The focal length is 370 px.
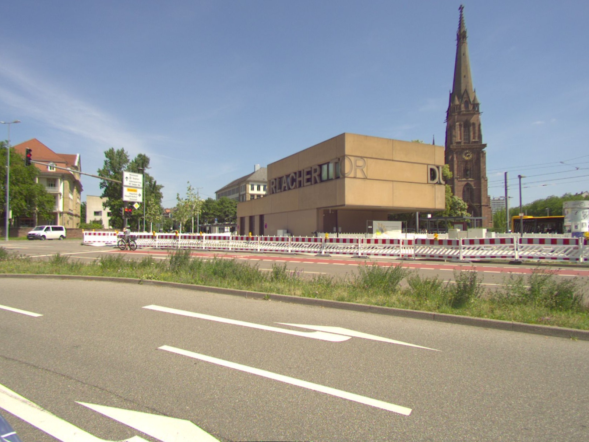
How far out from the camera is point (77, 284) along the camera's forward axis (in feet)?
29.3

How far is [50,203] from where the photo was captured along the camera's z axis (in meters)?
76.3

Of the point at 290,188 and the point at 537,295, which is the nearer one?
the point at 537,295

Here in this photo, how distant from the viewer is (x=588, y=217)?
19586mm

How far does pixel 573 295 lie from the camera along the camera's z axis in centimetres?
638

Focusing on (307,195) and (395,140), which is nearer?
(395,140)

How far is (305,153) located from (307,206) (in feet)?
13.4

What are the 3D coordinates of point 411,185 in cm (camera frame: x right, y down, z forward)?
(836, -246, 2685)

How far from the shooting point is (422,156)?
27.5m

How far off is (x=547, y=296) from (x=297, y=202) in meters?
23.7

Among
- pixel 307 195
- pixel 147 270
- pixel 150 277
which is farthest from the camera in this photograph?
pixel 307 195

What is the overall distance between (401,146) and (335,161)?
5.06m

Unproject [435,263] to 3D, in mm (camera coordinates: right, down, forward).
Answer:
(6077, 1799, 16337)

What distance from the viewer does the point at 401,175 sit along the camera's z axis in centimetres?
2643

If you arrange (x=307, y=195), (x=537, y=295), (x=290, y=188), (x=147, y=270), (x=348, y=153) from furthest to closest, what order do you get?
(x=290, y=188), (x=307, y=195), (x=348, y=153), (x=147, y=270), (x=537, y=295)

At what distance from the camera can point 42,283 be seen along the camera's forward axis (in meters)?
8.88

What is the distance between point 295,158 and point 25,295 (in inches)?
971

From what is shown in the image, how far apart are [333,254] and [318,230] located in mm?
6615

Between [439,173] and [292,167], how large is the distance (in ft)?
37.0

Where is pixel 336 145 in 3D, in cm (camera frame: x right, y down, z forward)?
(284, -498, 2505)

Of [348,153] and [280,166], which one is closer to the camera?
[348,153]

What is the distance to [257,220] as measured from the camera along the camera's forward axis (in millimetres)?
37668

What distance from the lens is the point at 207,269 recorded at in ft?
31.8
